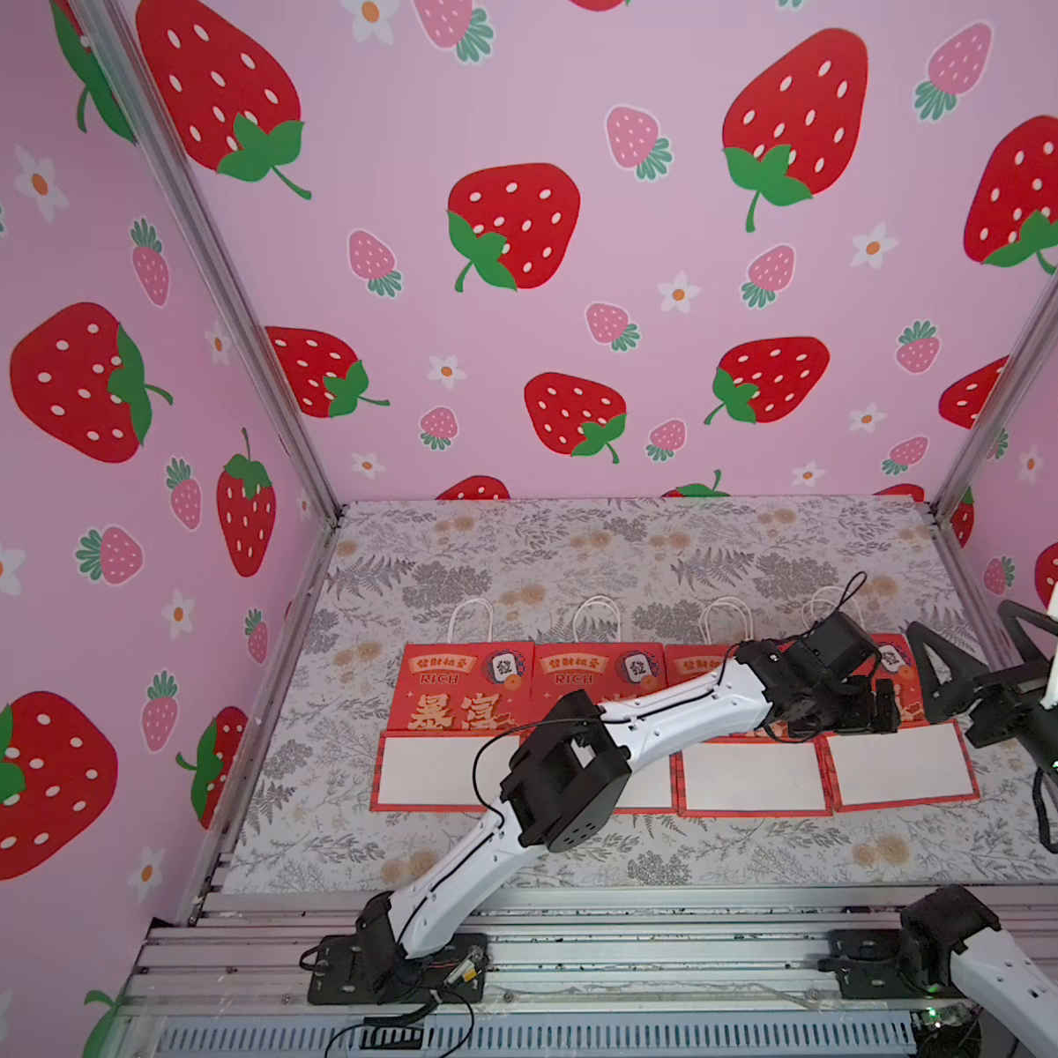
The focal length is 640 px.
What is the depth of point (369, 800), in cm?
88.2
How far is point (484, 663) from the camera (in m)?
1.019
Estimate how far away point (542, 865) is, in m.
0.831
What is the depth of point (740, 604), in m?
1.073
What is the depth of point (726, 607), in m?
1.092
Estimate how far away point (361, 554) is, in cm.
116.9
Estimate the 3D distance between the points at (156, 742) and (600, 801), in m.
0.600
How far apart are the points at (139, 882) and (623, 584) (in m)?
0.771
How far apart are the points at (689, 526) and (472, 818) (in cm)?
63.8
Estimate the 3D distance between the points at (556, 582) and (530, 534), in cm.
12.9
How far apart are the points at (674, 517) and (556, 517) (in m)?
0.225
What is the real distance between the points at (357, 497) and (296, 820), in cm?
61.1
